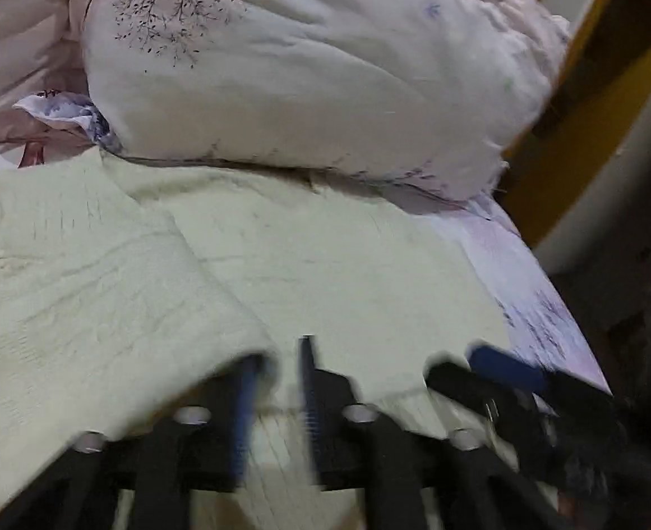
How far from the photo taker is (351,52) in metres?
0.225

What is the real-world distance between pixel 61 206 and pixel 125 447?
6.88 inches

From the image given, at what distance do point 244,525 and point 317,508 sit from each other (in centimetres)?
3.6

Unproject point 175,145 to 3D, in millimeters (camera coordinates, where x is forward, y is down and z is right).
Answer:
(237, -93, -113)

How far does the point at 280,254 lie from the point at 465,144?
247 millimetres

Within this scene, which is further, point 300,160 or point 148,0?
point 300,160

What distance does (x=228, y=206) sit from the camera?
24.7 centimetres

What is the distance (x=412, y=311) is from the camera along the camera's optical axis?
0.870ft

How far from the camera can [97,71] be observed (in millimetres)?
180

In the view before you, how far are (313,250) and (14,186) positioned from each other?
0.735 ft

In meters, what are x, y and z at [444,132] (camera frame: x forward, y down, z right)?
(0.314, -0.130, 0.122)

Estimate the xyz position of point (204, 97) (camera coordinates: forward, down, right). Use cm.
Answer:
(21.2, -11.8, -8.1)

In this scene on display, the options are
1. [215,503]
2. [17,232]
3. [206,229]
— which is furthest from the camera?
[206,229]

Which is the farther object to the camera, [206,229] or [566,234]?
[566,234]

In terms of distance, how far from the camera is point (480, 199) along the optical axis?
0.551 meters

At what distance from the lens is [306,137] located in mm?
270

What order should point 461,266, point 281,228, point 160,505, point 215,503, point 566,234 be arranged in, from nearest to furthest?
point 160,505, point 215,503, point 281,228, point 461,266, point 566,234

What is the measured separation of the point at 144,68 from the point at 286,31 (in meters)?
0.102

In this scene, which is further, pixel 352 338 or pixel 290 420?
pixel 352 338

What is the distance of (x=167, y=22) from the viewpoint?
17.0cm

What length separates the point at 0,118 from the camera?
15.5 cm

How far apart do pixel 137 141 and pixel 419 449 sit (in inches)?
10.19

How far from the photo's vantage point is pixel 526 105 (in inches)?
13.55
